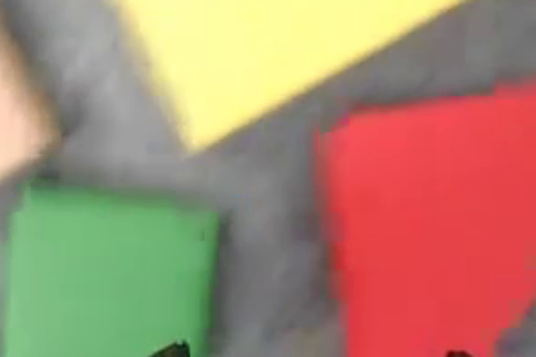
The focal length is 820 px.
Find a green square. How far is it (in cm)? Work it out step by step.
Position in the image: (107, 287)
Edge pixels: (3, 291), (211, 310)
Apparent span = sqrt((211 - 3)^2 + (310 - 291)^2) = 209 px
Real span: about 3.6 cm
Depth = focal length * real span / apparent span = 820 * 3.6 / 209 = 14.1 cm
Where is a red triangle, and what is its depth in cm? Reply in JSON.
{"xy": [469, 223], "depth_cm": 14.4}
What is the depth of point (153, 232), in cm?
14.1
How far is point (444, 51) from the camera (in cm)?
14.5
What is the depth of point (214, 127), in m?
0.139
